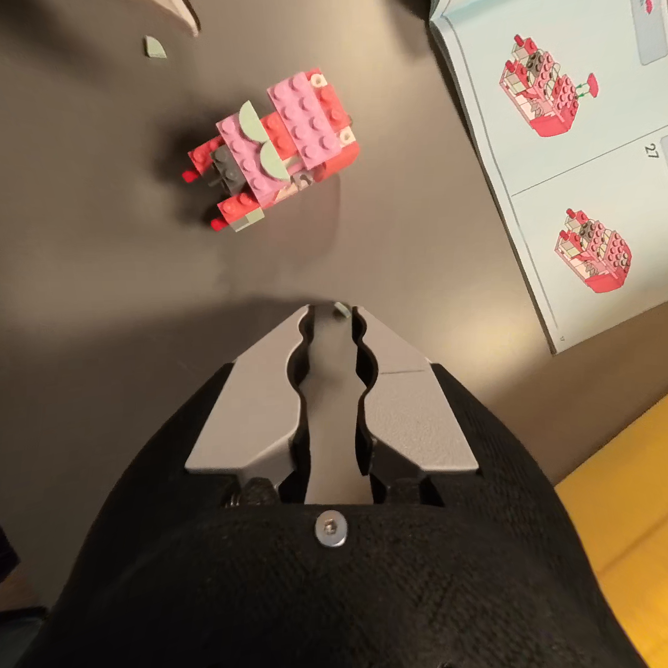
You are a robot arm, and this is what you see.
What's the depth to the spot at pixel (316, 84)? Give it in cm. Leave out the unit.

11.3

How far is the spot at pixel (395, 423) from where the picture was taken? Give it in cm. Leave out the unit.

7.4

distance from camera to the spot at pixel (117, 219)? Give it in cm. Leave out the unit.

14.5

